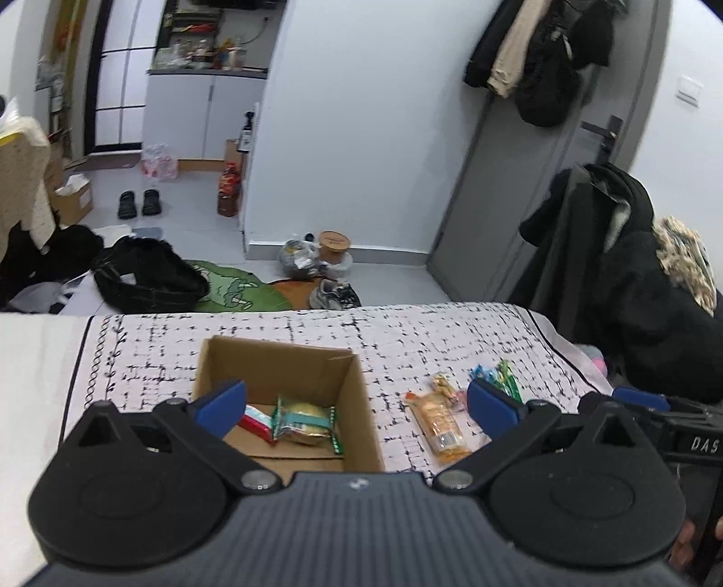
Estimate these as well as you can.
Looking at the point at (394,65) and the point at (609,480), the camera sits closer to the point at (609,480).
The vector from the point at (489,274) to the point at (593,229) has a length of 84.0 cm.
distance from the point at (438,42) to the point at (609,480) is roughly 151.2 cm
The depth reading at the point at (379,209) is 151.7 cm.
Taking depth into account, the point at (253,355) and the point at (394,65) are 127.8 cm apart.
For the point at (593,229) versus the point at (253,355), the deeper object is the point at (593,229).
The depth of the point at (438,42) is 104.5 cm.
